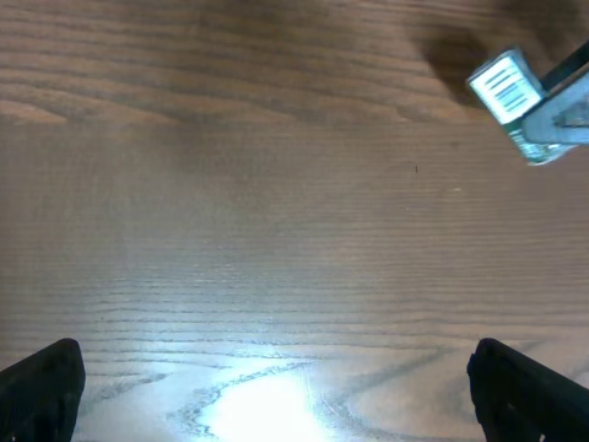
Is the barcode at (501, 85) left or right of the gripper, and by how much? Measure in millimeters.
132 right
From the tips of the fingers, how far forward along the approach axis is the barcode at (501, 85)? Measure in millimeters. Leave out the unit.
171
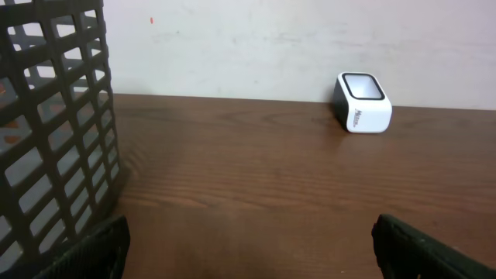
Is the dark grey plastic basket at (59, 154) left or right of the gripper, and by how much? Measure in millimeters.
143 left
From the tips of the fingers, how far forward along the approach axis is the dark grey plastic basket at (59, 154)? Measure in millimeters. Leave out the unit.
93
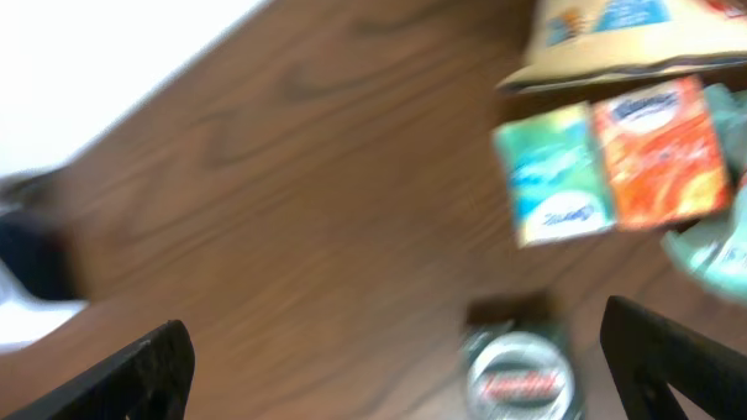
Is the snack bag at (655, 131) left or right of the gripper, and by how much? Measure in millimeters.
147 right
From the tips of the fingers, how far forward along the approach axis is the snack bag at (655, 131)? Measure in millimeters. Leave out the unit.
142
